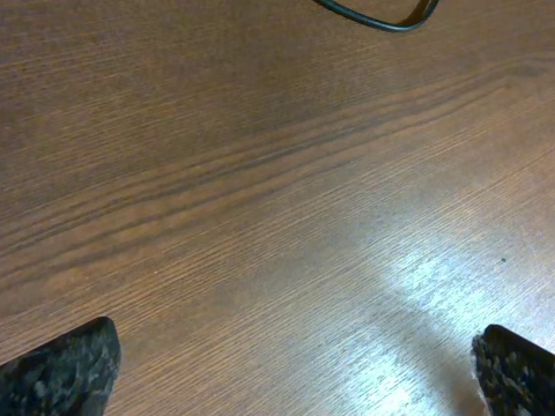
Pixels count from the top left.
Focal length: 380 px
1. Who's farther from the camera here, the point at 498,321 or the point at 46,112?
The point at 498,321
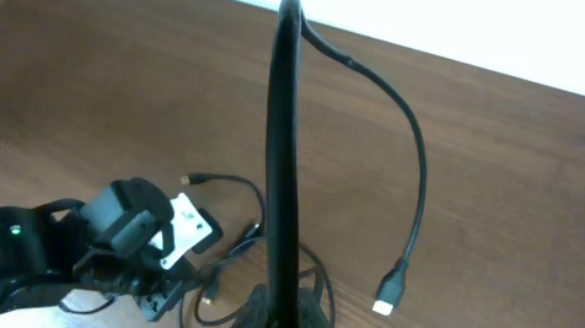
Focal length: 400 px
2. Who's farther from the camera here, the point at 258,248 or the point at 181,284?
The point at 258,248
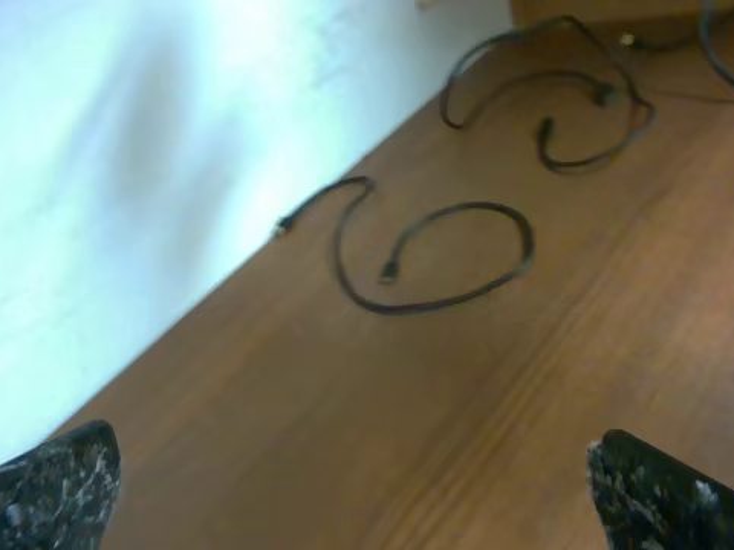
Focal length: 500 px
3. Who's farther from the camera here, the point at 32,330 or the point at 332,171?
The point at 332,171
